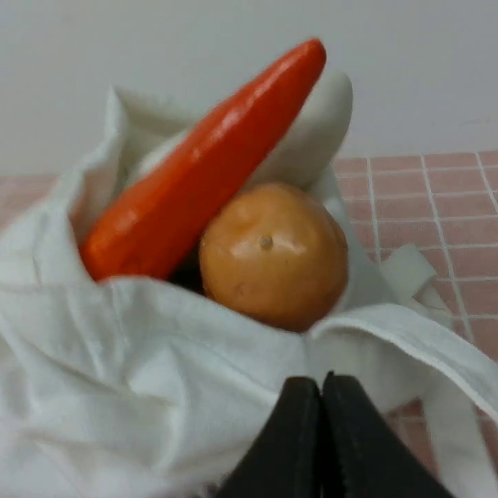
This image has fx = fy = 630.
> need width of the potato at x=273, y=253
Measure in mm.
63
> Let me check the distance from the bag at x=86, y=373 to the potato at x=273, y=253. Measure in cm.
8.5
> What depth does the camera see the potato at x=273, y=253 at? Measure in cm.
24.6
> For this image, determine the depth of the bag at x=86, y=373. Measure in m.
0.241
